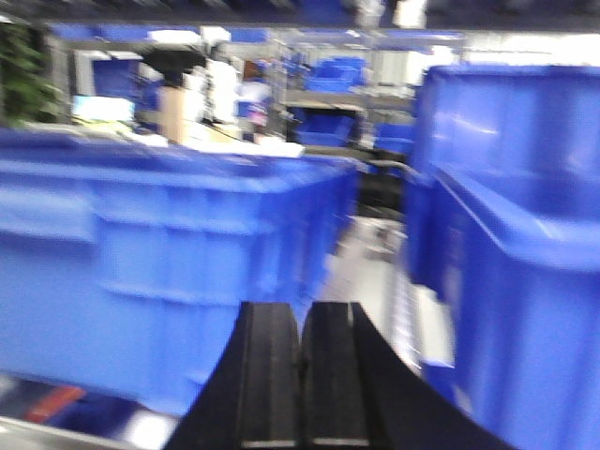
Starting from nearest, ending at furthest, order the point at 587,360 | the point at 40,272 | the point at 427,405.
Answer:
the point at 427,405, the point at 587,360, the point at 40,272

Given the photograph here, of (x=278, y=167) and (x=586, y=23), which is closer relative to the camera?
(x=278, y=167)

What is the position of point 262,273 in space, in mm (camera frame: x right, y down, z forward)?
(-25, 45, 338)

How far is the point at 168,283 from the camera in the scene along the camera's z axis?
1.018ft

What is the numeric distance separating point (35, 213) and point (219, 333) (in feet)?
0.492

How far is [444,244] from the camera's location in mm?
571

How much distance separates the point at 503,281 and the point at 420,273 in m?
0.478

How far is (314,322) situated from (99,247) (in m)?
0.255

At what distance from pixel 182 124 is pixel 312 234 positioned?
1.733 metres

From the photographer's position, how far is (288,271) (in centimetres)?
40.3

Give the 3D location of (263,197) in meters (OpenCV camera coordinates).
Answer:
(-0.022, -0.010, 0.304)

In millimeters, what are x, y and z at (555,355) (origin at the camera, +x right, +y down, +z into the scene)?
(122, 68, 221)

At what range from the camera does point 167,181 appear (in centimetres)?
29.1

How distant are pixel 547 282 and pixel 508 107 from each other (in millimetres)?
497

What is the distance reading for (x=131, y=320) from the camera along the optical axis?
1.065 feet

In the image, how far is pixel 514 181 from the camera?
0.625m

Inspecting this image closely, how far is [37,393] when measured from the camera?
36.7cm

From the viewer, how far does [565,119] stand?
2.073ft

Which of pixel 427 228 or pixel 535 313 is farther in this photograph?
pixel 427 228

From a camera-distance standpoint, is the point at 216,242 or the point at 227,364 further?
the point at 216,242

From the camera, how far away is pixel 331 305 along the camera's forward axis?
0.114m

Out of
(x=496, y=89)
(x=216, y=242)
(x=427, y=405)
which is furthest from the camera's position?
(x=496, y=89)

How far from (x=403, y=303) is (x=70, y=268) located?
45.4 cm
